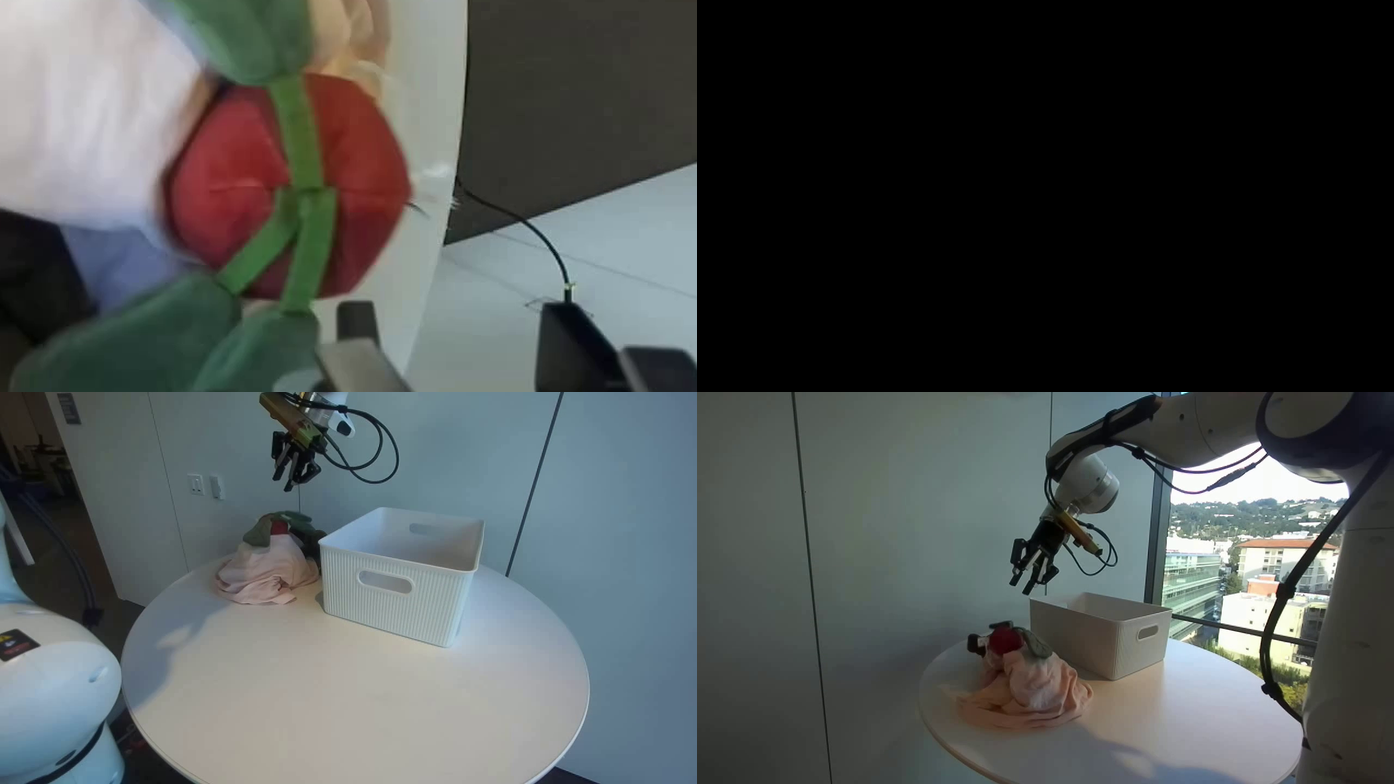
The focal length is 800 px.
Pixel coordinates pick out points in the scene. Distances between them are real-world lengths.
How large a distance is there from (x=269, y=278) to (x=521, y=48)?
81.46 inches

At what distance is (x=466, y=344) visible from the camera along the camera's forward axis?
1652mm

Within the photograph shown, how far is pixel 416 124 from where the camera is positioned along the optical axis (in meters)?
0.45

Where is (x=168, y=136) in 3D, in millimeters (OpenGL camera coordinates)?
(-55, 18, -242)

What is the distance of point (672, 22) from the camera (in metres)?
2.56

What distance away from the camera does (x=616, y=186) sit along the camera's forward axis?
2.62m

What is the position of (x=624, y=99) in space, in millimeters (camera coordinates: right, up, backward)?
(842, 291, -2523)

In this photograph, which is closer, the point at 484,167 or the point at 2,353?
the point at 2,353

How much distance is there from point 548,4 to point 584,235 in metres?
0.64

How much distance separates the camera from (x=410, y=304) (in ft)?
1.60

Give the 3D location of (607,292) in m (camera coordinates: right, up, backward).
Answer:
(0.604, -0.226, -1.896)

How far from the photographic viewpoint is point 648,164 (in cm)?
268.7

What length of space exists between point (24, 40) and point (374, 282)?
27.2 centimetres

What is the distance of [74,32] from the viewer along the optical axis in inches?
9.52

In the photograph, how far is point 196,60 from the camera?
240 millimetres

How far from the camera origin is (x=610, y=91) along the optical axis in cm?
247.3

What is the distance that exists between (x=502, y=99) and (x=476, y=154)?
0.16 meters

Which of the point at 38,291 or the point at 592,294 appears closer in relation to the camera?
the point at 38,291

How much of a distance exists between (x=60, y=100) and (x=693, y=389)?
193 millimetres

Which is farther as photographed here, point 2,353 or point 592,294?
point 592,294
